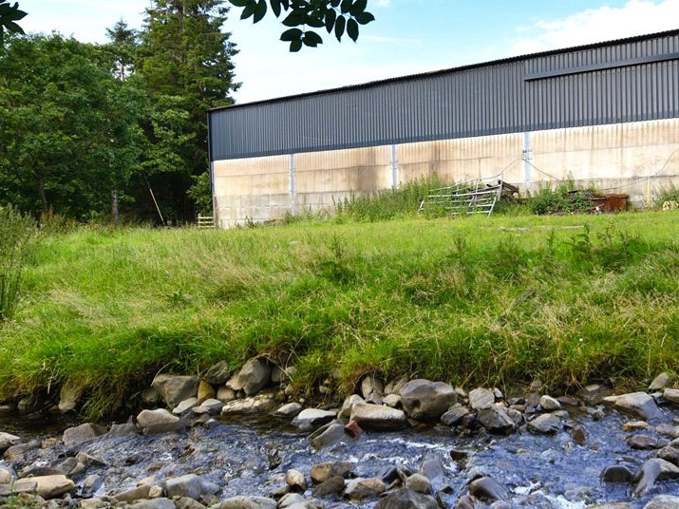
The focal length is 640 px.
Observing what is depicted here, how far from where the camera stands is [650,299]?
5416mm

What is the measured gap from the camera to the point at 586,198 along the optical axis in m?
18.4

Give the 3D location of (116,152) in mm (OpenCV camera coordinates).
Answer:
(-11040, -5377, 35514)

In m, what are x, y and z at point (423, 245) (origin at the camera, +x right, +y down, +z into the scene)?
(1.37, -0.15, 10.00)

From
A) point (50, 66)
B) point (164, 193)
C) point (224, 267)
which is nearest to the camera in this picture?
point (224, 267)

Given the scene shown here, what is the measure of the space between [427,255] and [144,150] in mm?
33434

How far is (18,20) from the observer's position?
273 centimetres

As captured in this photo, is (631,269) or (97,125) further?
(97,125)

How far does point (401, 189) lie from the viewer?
24.2 metres

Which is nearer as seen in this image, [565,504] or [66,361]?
[565,504]

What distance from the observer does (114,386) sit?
642cm

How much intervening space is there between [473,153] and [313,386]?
18.9 m

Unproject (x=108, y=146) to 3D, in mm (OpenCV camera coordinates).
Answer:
(-11166, -5543, 34762)

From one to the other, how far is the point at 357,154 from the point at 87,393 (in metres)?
21.1

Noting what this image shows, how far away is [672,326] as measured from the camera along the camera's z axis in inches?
196

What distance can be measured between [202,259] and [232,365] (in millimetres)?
2969

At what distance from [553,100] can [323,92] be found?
1018cm

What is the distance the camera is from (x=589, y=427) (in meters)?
4.25

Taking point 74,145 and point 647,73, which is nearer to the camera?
point 647,73

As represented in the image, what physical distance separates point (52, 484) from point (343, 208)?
20.6 meters

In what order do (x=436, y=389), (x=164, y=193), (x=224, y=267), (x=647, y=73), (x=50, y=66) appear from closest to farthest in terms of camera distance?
(x=436, y=389)
(x=224, y=267)
(x=647, y=73)
(x=50, y=66)
(x=164, y=193)

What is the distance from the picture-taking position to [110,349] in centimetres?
671

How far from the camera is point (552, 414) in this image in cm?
451
